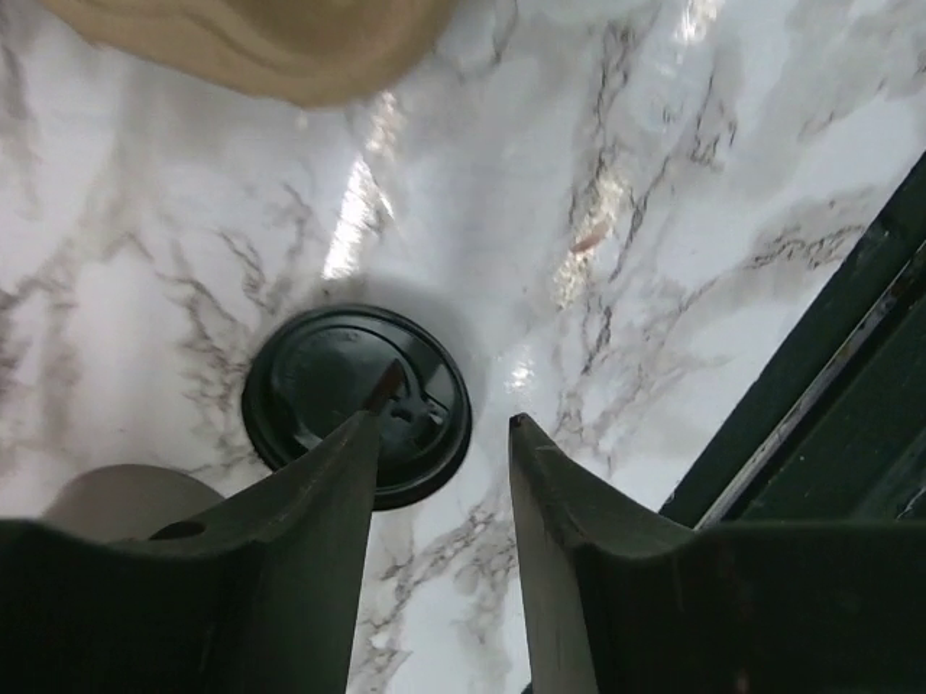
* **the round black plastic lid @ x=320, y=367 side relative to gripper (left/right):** Left
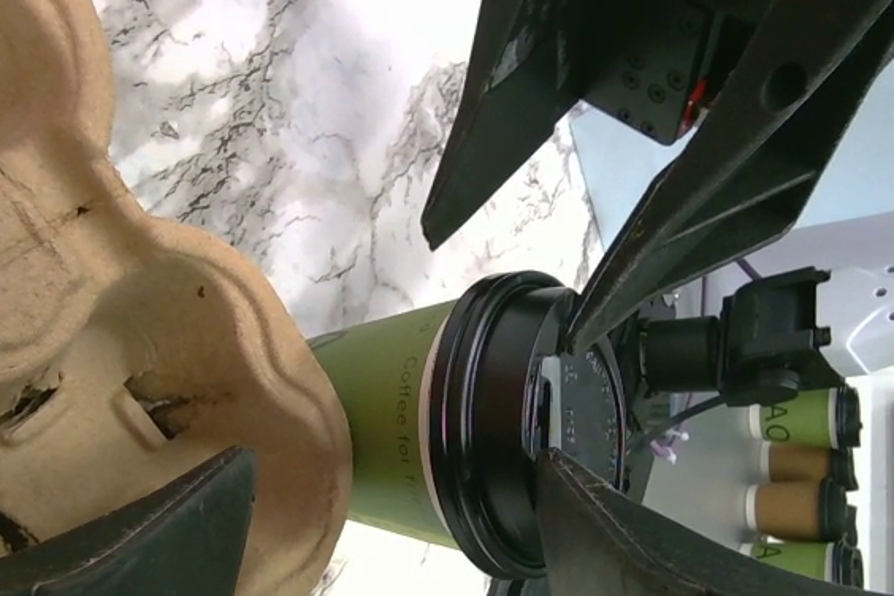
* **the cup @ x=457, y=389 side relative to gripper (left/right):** Right
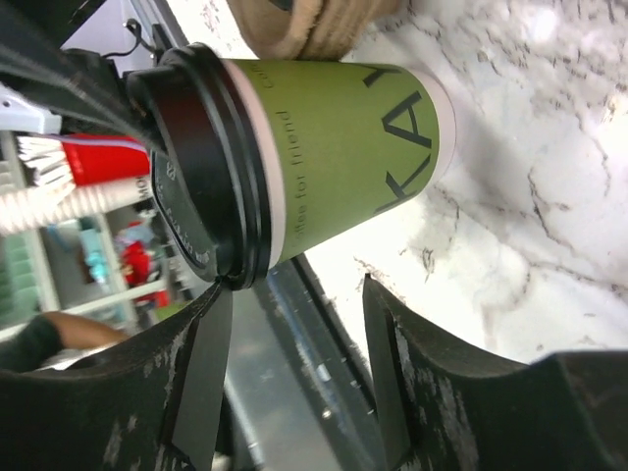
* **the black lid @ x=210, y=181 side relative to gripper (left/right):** Left
